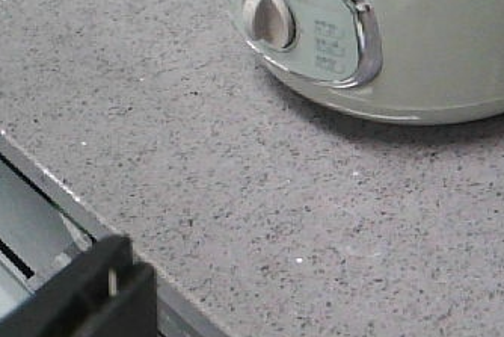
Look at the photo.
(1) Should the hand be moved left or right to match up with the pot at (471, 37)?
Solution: right
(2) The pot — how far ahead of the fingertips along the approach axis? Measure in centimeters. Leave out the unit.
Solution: 26.2
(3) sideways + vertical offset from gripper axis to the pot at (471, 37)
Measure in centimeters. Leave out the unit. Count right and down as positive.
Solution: 5.9, 4.1
